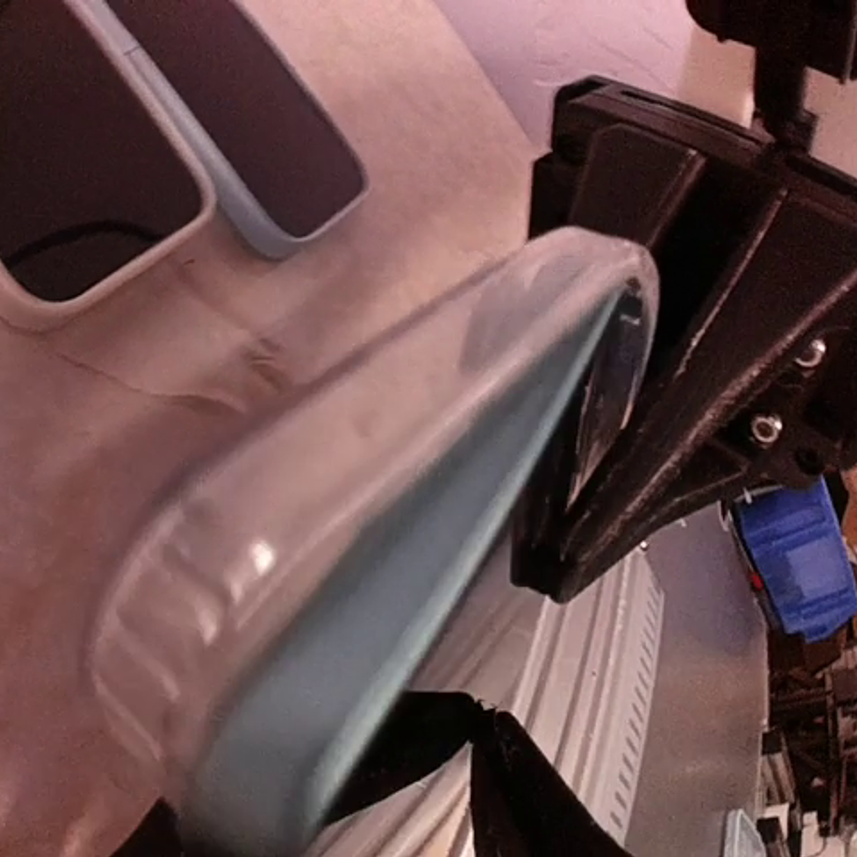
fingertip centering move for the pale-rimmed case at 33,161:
2.9 inches to the left, 3.5 inches up
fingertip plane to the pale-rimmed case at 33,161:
3.0 inches
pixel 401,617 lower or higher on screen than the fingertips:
higher
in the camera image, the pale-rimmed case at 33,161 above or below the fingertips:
above
